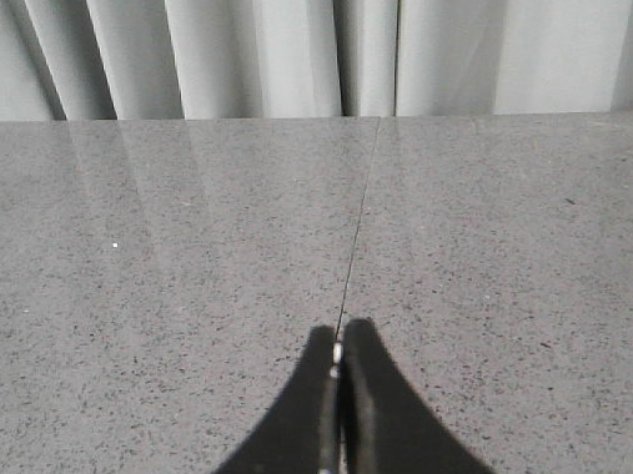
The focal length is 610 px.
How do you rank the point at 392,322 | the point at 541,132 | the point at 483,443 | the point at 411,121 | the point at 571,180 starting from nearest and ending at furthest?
the point at 483,443 < the point at 392,322 < the point at 571,180 < the point at 541,132 < the point at 411,121

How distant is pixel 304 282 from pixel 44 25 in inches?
18.44

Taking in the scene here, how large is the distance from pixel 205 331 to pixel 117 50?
1.422 feet

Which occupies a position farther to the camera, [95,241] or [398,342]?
[95,241]

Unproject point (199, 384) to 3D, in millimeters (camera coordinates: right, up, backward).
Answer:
(-67, -84, -360)

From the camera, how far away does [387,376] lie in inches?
3.62

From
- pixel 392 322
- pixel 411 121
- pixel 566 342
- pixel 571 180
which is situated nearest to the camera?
pixel 566 342

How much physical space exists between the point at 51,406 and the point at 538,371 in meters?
0.273

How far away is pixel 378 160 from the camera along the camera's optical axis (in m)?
0.585

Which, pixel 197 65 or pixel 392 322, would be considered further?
pixel 197 65

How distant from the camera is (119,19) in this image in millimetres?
683

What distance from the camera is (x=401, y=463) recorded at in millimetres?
71

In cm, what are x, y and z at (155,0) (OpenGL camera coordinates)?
(-18.1, 26.7, -68.9)

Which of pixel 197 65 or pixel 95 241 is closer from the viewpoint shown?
pixel 95 241

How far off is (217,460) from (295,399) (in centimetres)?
25.0

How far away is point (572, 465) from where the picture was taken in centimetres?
29.4

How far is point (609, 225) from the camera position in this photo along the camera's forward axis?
45.9cm

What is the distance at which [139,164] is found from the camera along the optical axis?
62.7cm

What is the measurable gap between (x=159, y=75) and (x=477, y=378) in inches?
21.73

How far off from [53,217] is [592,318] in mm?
437

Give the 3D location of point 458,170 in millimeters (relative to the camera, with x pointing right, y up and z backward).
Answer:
(130, 61, -554)

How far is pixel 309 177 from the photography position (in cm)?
56.8

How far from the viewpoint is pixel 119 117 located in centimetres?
74.2
